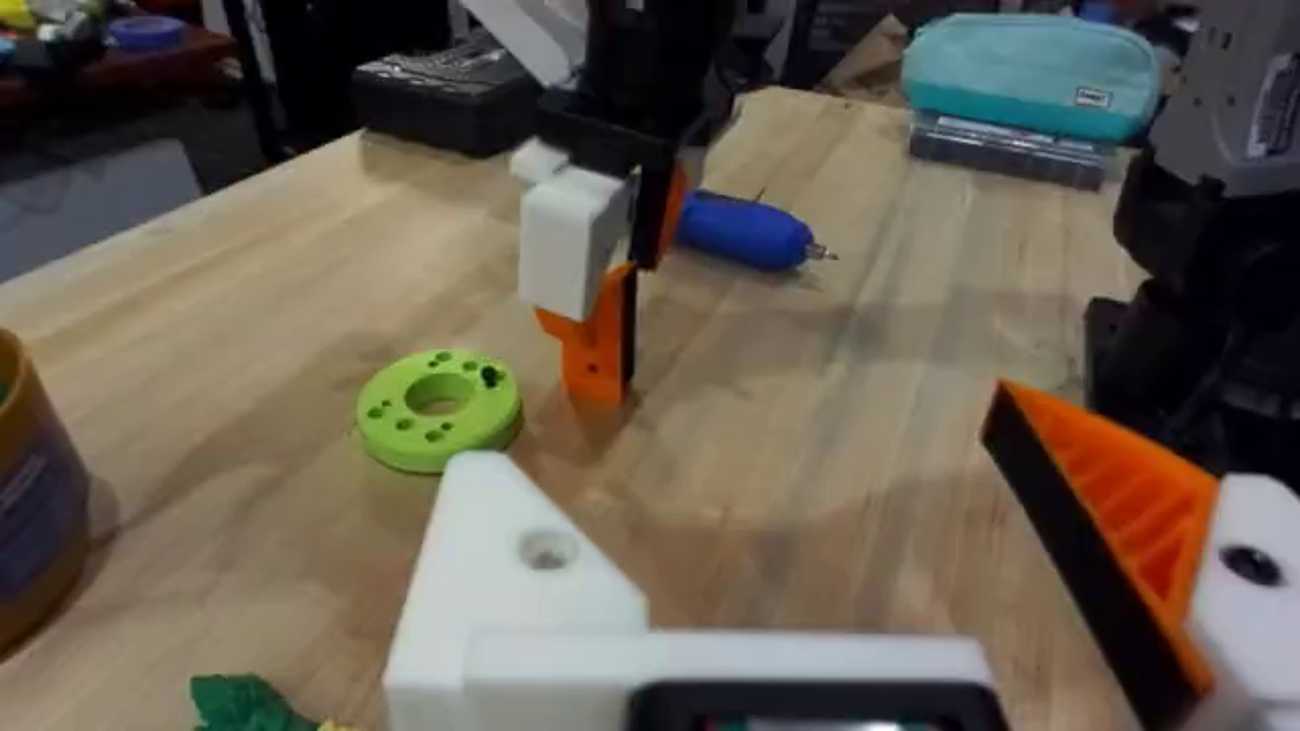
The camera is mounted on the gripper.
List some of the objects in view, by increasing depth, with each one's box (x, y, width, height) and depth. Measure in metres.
- green round disc: [355, 349, 167, 124]; 0.421 m
- blue screwdriver: [676, 191, 163, 81]; 0.547 m
- black case: [351, 28, 191, 128]; 0.696 m
- teal pencil case: [902, 14, 258, 128]; 0.703 m
- blue tape roll: [108, 16, 77, 35]; 1.330 m

